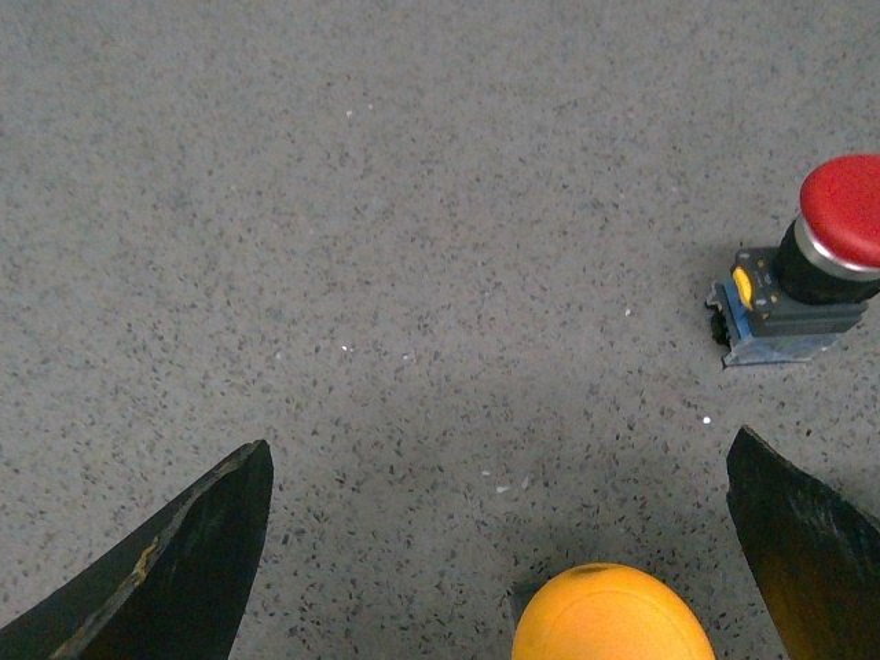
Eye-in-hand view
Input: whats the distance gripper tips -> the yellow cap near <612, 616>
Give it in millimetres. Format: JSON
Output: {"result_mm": 39}
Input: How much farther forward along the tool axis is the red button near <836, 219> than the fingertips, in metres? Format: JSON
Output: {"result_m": 0.064}
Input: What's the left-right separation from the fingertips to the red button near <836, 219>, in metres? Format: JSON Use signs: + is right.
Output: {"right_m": 0.097}
